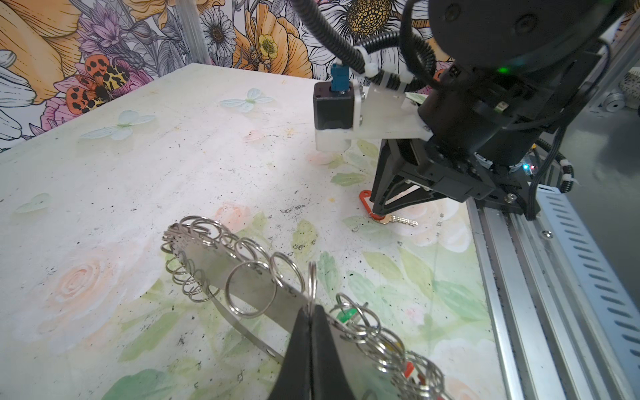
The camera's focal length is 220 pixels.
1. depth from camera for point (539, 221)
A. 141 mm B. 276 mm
B. 276 mm
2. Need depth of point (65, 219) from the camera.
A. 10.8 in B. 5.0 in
A. 10.8 in
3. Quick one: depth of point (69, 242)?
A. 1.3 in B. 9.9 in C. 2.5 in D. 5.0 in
B. 9.9 in
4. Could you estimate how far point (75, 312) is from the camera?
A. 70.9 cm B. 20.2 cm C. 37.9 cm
B. 20.2 cm
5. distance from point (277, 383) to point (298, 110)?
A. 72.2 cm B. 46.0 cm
B. 46.0 cm
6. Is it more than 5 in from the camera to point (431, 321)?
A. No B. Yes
B. Yes
